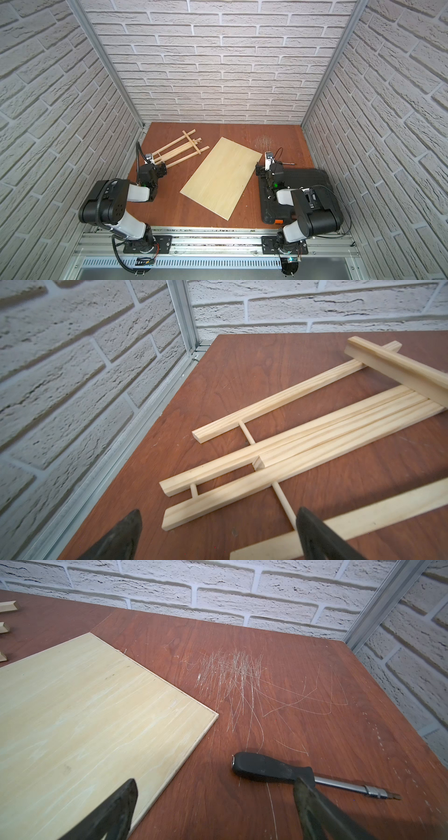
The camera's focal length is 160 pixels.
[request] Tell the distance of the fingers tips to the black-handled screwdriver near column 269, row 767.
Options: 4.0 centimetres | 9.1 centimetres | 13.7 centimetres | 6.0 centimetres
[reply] 9.1 centimetres
